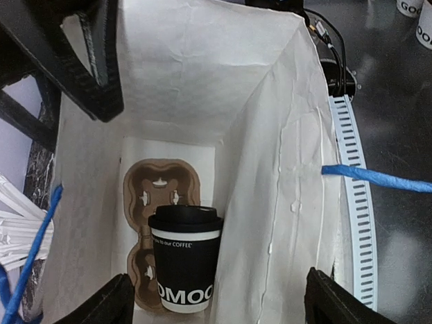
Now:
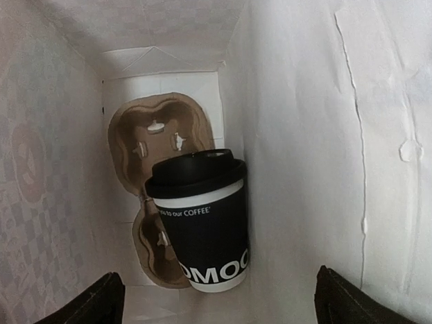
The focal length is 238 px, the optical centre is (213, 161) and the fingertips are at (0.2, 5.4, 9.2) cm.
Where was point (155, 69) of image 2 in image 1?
[168, 137]
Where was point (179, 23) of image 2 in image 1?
[196, 113]
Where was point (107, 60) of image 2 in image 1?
[134, 124]
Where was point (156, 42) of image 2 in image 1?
[175, 121]
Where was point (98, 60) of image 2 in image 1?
[128, 123]
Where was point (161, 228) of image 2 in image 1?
[150, 263]
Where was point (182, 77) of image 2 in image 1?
[188, 147]
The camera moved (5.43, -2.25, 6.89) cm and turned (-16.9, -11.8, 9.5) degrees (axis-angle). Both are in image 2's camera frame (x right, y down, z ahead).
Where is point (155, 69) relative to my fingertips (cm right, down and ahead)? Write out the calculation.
In image 1: (168, 137)
Lens distortion: too large to triangulate
Depth by eye ≈ 25.4 cm
Right of the camera ≈ -6.7 cm
Down from the camera ≈ -10.6 cm
From the fingertips = (right, down, depth) − fingertips = (-6.7, -10.6, 25.4) − (0.2, 5.4, 9.2) = (-6.9, -16.0, 16.2) cm
If I closed now, would that point be between the fingertips? no
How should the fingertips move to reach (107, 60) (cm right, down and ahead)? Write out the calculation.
In image 1: (134, 124)
Lens distortion: too large to triangulate
Depth by eye ≈ 21.9 cm
Right of the camera ≈ -11.3 cm
Down from the camera ≈ -10.8 cm
From the fingertips = (right, down, depth) − fingertips = (-11.3, -10.8, 21.9) − (0.2, 5.4, 9.2) = (-11.5, -16.2, 12.7) cm
If I closed now, would that point be between the fingertips? no
